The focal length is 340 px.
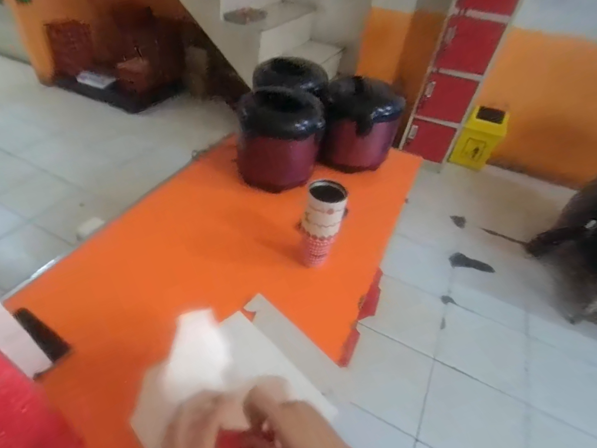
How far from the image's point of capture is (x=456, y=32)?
2441 mm

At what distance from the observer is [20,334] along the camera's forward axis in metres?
0.456

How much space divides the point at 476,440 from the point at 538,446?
23.7cm

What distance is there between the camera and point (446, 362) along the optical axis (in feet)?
5.405

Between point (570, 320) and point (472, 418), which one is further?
point (570, 320)

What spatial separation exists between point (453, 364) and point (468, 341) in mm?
155

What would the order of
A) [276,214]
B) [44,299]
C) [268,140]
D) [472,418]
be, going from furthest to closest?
[472,418], [268,140], [276,214], [44,299]

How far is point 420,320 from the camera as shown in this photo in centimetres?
173.8

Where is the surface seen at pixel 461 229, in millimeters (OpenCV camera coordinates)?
(1021, 42, 2329)

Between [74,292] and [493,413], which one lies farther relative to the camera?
[493,413]

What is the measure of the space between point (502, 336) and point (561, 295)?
0.440m

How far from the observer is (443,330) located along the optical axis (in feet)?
5.698

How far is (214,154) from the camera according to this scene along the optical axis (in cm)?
109.9

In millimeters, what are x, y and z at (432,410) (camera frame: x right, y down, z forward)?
(581, 832, 1558)

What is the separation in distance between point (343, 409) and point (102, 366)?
105.1cm

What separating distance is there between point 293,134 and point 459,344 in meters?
1.330

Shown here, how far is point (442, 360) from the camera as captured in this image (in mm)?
1657

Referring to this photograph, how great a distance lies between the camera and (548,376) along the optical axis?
1648mm

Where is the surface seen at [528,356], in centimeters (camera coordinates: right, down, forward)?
(106.6, 62.7, 171.5)

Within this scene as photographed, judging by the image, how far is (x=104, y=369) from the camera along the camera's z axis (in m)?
0.657

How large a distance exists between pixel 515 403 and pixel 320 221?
4.713 feet

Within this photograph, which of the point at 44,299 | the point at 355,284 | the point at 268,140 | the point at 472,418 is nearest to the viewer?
the point at 44,299

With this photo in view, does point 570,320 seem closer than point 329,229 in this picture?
No
